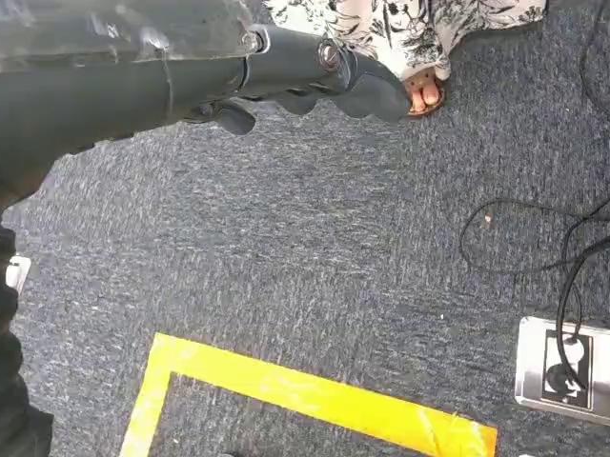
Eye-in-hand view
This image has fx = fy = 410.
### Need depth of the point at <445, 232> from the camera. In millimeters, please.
Roughly 602 mm.

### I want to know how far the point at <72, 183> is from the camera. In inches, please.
I'd estimate 38.9 in.

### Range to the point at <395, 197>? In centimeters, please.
65.0 cm.

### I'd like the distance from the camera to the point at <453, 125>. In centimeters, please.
Close to 64.6 cm.

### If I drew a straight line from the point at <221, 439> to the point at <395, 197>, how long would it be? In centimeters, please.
I'd say 47.7 cm.

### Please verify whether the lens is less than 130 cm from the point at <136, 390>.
Yes.

